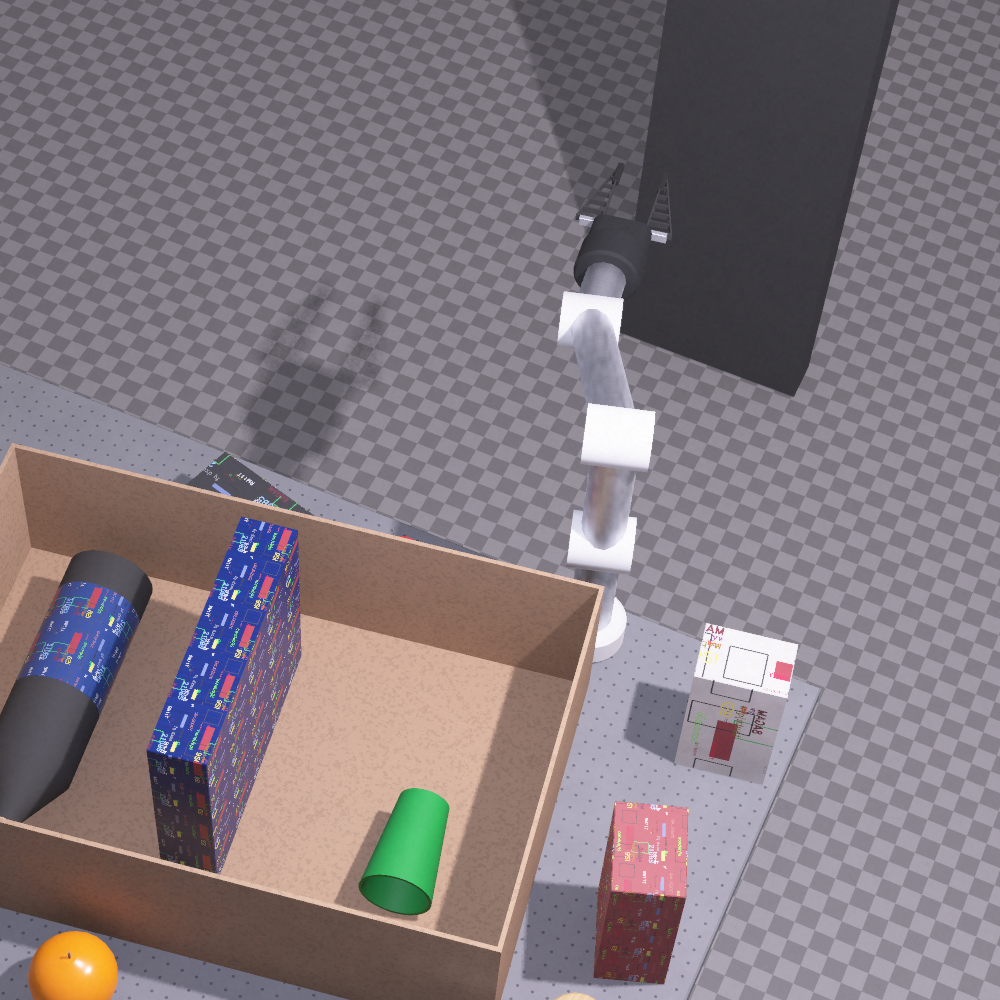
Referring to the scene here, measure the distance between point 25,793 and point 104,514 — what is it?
31.2 centimetres

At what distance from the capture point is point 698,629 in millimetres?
3476

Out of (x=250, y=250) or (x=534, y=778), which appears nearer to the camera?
(x=534, y=778)

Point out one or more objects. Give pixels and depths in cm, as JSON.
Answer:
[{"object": "cup", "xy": [407, 854], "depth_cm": 220.6}]

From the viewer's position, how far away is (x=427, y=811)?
88.28 inches

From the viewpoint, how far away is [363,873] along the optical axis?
222.1cm

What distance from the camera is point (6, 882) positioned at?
218.2 centimetres

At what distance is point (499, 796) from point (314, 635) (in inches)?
10.32

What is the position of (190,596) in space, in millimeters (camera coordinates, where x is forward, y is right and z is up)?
(2448, -318, -99)

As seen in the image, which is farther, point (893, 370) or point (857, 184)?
point (857, 184)

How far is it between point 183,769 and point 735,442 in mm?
1750

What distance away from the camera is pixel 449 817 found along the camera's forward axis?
2.31 m

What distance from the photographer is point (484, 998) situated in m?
2.12

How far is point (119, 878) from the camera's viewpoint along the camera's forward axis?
6.944 ft

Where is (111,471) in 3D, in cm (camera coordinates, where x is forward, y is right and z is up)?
(233.2, -38.0, 2.8)

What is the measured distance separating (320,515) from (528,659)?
28.9 cm

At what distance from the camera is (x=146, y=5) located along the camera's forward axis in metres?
4.22

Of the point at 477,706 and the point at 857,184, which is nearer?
the point at 477,706
